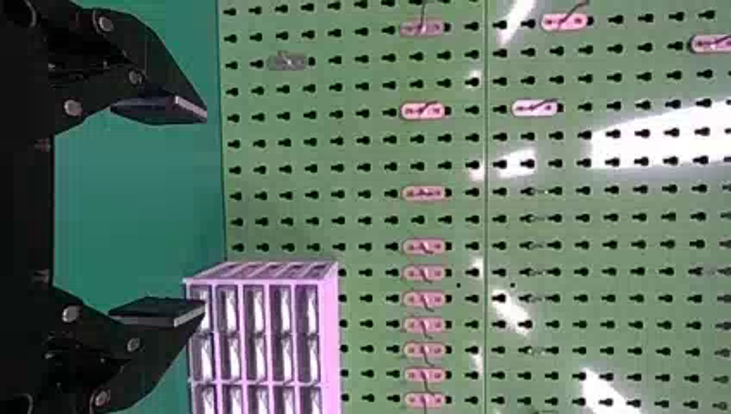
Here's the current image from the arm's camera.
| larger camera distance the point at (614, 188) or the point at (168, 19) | The point at (614, 188). |
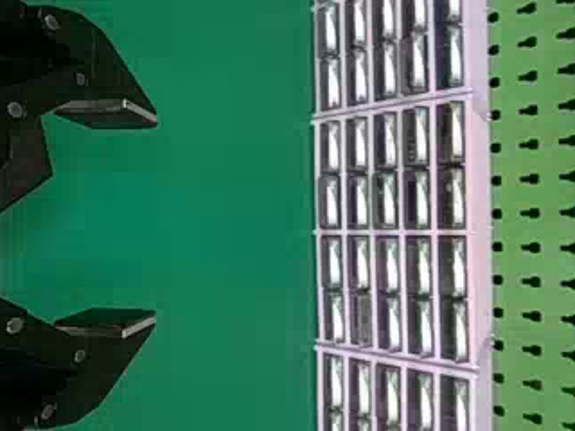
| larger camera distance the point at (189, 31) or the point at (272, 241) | The point at (272, 241). |
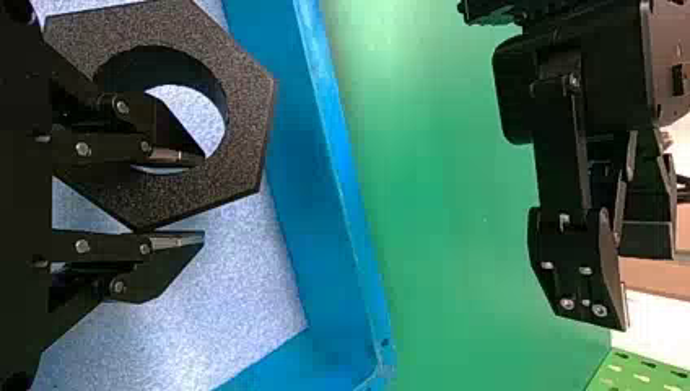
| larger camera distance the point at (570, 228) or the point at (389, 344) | The point at (389, 344). |
